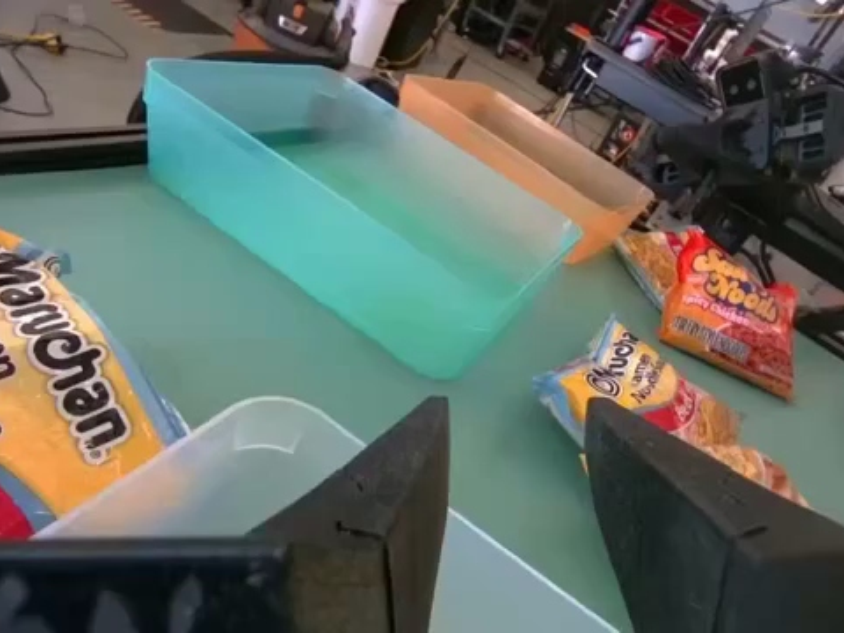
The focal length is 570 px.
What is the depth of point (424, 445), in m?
0.08
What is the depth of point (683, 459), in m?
0.08
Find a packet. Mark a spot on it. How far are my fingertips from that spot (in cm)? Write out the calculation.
Where the fingertips would meet: pixel (520, 421), depth ≈ 11.0 cm
Packet: pixel (727, 315), depth ≈ 50.0 cm
Ahead = object depth − fingertip depth = 50.0 − 11.0 = 39.0 cm
Right of the fingertips ≈ 21.9 cm
Down from the fingertips ≈ -2.5 cm
Distance = √(ahead² + right² + down²) = √(39.0² + 21.9² + (-2.5)²) = 44.8 cm
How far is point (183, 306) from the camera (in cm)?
28.6
